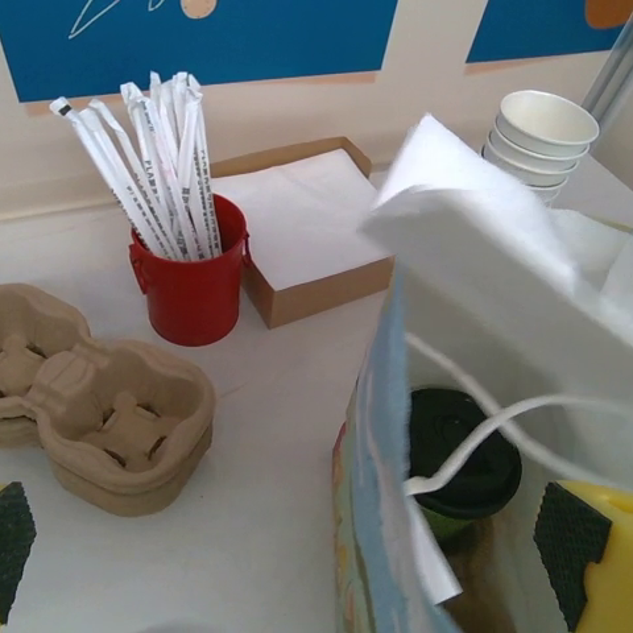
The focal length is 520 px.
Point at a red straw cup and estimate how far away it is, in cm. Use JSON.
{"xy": [189, 271], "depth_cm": 42.6}
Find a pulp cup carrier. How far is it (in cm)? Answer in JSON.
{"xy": [67, 402], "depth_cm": 35.9}
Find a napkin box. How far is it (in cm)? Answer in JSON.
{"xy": [303, 231], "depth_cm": 56.0}
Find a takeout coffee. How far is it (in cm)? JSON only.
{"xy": [480, 484], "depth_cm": 30.2}
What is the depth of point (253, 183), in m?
0.604
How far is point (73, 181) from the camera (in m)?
0.611
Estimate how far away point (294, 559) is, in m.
0.389
